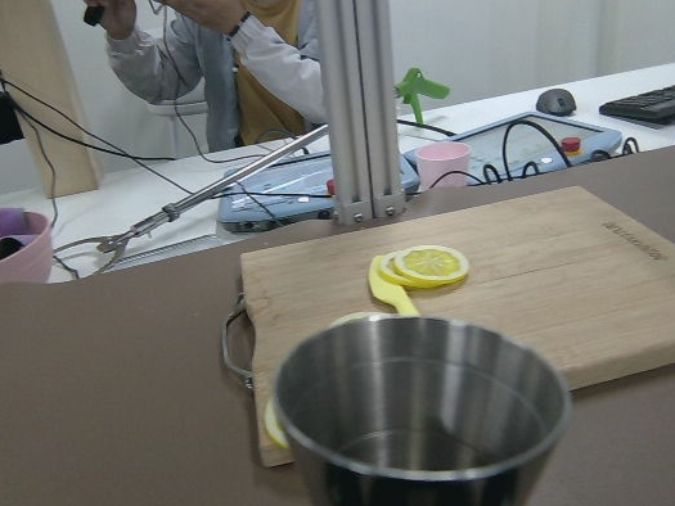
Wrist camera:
In the real scene, the spot at (382, 5) and the spot at (246, 58) are separated by 25.0in, point to point.
The distance from the camera to the spot at (239, 140) is 52.0in.
As the crow flies, the spot at (239, 140) to the spot at (185, 443) is 40.8in.
The spot at (90, 361) lies at a distance from the spot at (343, 303) of about 7.5in.
Seen from the camera, the spot at (343, 303) lies at a depth of 17.2in.
The depth gap between the spot at (185, 443) and the farther spot at (90, 361) is 3.5in.
From where the picture was taken, the spot at (382, 5) is about 19.9in away.
